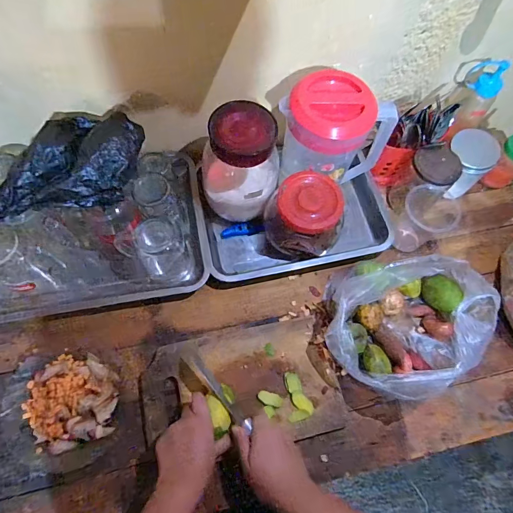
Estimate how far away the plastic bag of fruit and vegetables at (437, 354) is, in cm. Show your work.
Edges: (328, 326), (497, 326)
True span ≈ 26.3 cm
Span in the image = 497 − 328 = 169 px
Focal length ≈ 360 px
Distance = focal length × true span ÷ span in the image = 360 × 26.3 ÷ 169 = 56.0 cm
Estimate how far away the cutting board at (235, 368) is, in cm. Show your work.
Edges: (144, 430), (342, 397)
True span ≈ 31.4 cm
Span in the image = √((342 − 144)² + (430 − 397)²) = 201 px
Distance = focal length × true span ÷ span in the image = 360 × 31.4 ÷ 201 = 56.2 cm
